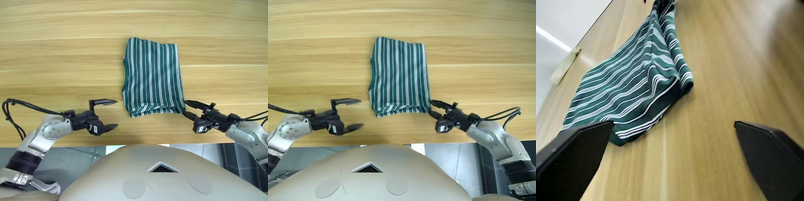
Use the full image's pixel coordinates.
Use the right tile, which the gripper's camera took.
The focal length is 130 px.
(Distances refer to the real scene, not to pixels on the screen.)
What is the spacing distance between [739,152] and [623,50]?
1.004 ft

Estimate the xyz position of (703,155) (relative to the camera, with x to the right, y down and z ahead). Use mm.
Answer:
(27, 39, 107)

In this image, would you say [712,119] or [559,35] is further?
[559,35]

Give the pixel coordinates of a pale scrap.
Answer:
(563,64)

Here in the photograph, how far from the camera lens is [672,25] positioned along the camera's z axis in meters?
0.204

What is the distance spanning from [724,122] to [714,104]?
2.0 cm

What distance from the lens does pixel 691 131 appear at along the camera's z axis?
12.2 centimetres

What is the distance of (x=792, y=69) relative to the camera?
0.096 metres

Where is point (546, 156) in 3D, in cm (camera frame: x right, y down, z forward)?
(-4.7, 1.8, 4.7)

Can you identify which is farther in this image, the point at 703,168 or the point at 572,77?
the point at 572,77

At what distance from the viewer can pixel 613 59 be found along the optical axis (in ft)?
0.979

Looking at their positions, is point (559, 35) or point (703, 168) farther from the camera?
point (559, 35)

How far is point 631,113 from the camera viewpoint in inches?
6.49

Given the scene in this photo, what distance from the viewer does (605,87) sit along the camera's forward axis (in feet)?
0.849

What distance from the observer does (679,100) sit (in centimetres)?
14.5

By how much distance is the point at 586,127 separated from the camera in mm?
68

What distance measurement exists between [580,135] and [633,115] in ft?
0.333

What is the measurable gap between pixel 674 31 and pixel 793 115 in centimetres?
18.5
